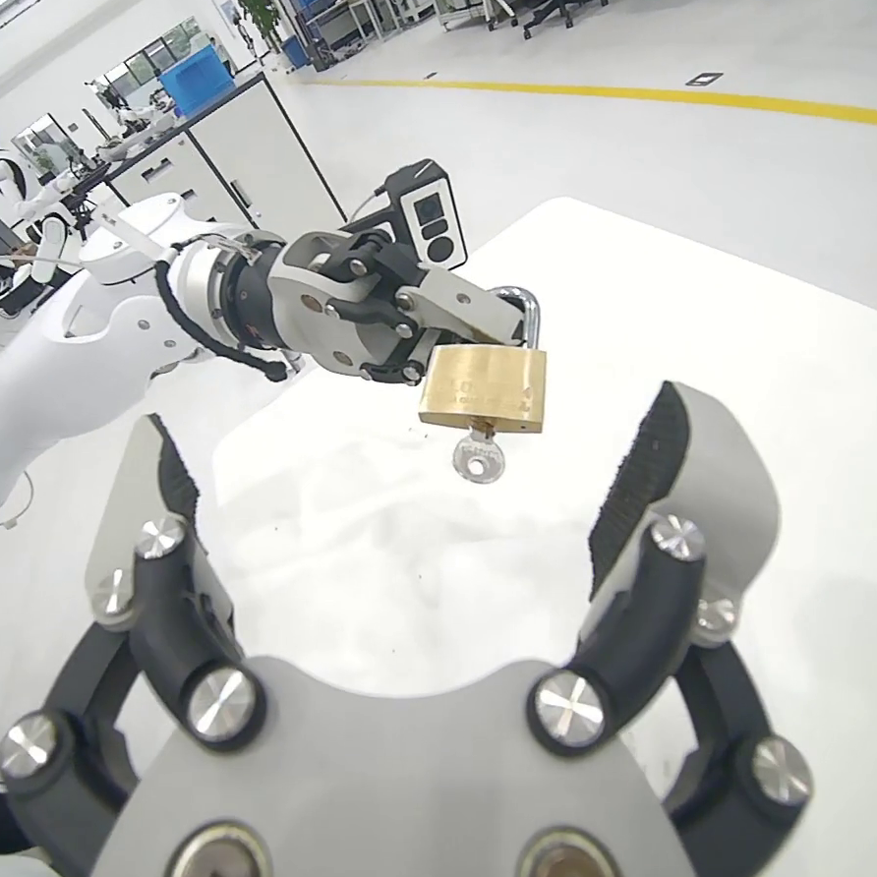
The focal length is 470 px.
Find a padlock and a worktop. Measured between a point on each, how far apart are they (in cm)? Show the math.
Padlock: pixel (484, 389), depth ≈ 17.2 cm
Worktop: pixel (730, 305), depth ≈ 40.7 cm
Offset across the image ≈ 28.5 cm
Depth offset = 40.7 - 17.2 = 23.5 cm
Distance = sqrt(offset across the image^2 + depth offset^2) = sqrt(28.5^2 + 23.5^2) = 36.9 cm
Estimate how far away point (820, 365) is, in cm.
33.4
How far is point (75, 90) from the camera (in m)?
5.279
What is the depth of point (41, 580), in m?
1.954
